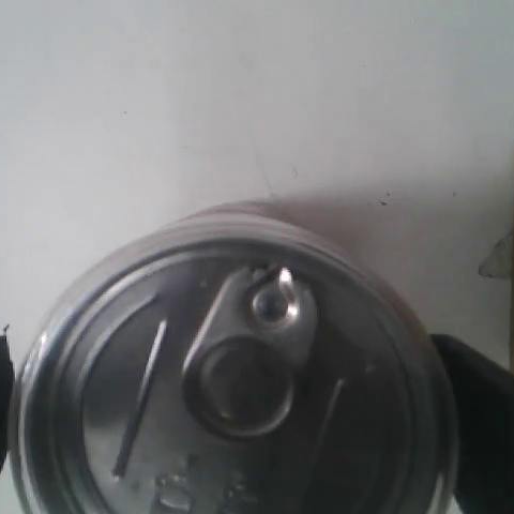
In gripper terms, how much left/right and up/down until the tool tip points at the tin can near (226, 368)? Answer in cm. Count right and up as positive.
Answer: [+0.1, +1.8]
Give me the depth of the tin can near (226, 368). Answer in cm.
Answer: 9.1
